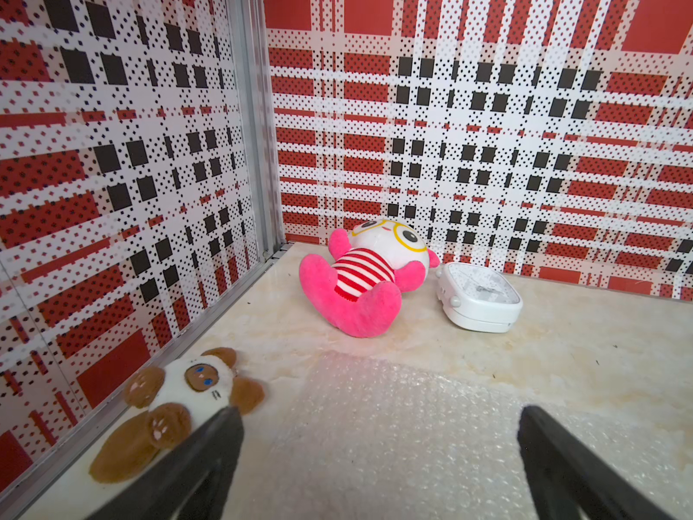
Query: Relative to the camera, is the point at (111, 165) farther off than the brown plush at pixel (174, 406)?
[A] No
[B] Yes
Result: [B]
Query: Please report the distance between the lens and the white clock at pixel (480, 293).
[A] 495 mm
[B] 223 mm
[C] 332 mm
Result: [C]
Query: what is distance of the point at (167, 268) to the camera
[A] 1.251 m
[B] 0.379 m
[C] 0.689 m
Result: [B]
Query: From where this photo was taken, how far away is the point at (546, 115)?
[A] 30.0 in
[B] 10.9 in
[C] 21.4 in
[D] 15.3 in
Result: [D]
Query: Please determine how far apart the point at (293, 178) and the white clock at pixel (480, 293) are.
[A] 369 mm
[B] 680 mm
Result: [A]
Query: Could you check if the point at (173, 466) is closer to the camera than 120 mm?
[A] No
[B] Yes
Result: [B]
